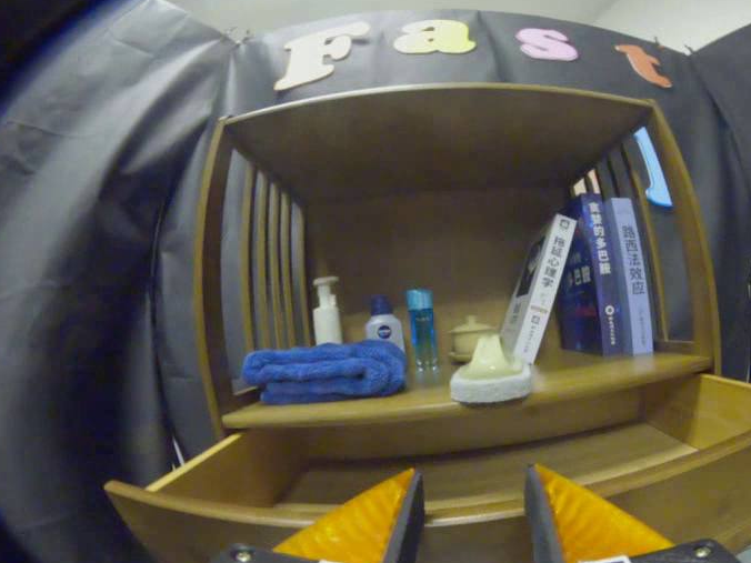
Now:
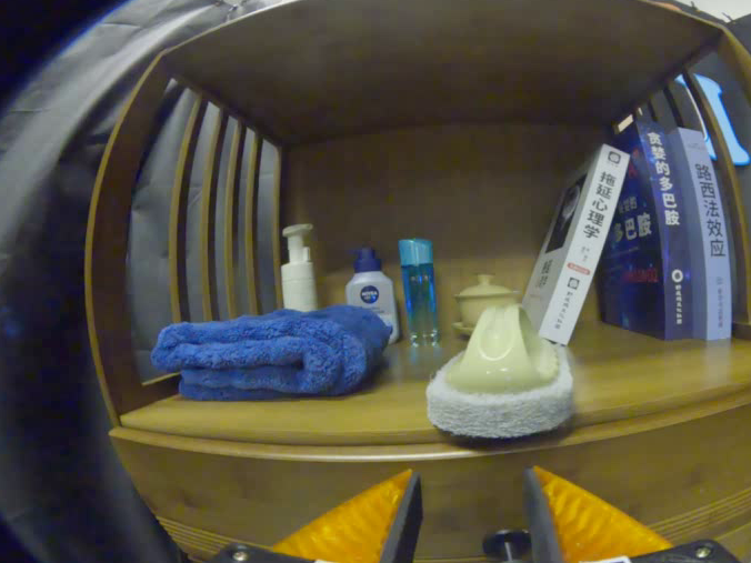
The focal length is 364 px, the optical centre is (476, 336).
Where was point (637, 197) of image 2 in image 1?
[580, 253]
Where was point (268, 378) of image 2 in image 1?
[339, 385]
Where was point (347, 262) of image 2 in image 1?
[364, 307]
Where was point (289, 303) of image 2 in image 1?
[321, 339]
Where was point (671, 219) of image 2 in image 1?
[604, 269]
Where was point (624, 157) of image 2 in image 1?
[572, 223]
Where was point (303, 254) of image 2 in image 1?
[331, 300]
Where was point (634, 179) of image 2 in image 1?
[579, 240]
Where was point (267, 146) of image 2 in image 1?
[294, 205]
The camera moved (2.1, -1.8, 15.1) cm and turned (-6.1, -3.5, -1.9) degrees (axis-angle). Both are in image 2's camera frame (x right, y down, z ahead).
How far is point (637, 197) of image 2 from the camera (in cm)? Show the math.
Same point in image 1: (580, 253)
Lens distortion: too large to triangulate
Depth: about 34.1 cm
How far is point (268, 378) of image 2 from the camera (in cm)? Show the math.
Same point in image 1: (339, 385)
Lens distortion: too large to triangulate
Depth: about 21.7 cm
